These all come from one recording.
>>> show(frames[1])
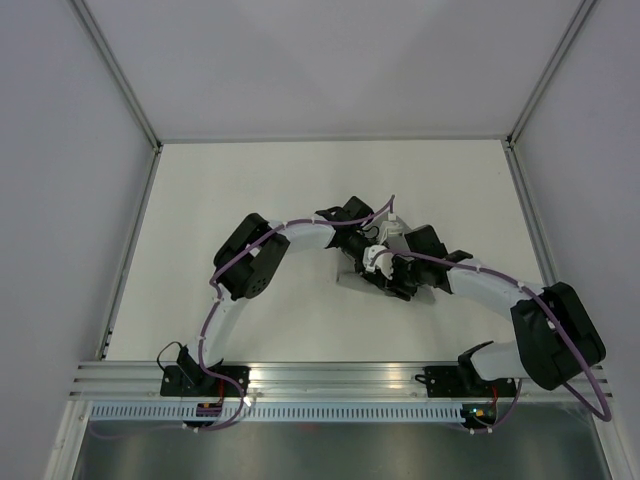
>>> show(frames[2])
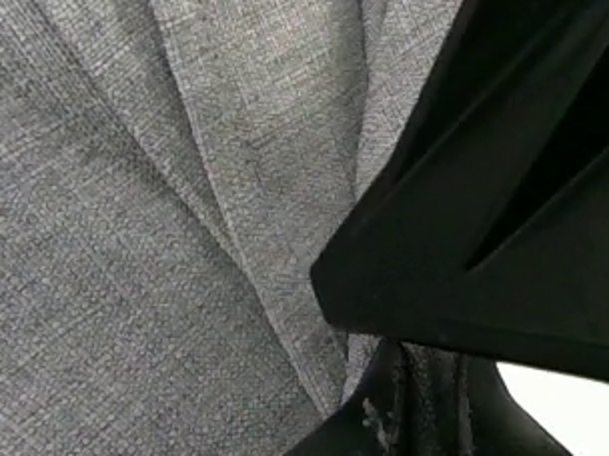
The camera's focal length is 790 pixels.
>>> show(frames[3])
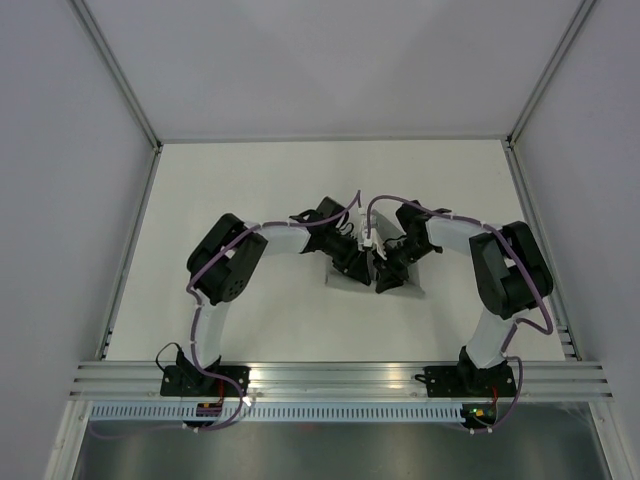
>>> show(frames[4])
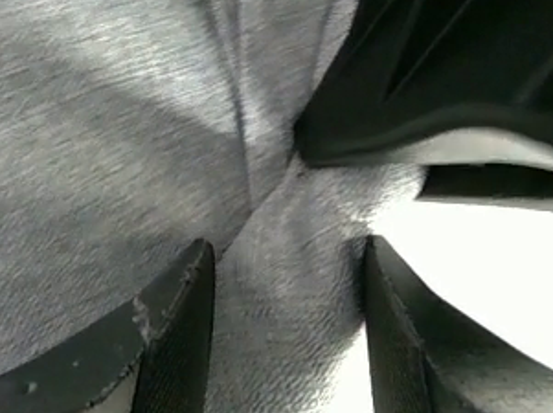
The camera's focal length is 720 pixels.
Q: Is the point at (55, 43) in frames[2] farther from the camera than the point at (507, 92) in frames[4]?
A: yes
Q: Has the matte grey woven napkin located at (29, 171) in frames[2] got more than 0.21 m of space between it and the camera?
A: no
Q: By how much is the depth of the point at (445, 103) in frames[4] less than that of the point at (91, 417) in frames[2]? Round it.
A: 0.03 m
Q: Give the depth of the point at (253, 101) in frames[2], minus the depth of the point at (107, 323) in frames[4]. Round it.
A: 0.05 m
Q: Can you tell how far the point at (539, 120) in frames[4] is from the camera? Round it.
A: 0.09 m
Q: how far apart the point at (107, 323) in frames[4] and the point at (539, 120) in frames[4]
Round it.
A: 0.06 m
